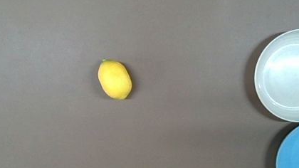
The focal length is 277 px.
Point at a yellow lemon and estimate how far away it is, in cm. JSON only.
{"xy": [114, 80], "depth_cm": 55.6}
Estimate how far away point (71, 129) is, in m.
0.631
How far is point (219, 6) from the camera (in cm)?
59.6
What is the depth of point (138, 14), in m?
0.603
